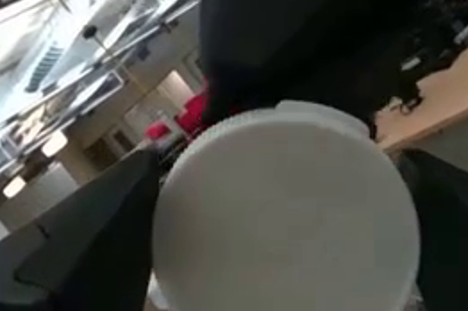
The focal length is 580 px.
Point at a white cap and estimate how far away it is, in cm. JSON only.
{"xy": [288, 233], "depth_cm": 8.8}
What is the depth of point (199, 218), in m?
0.088
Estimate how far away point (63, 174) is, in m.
5.229
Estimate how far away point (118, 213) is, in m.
0.078
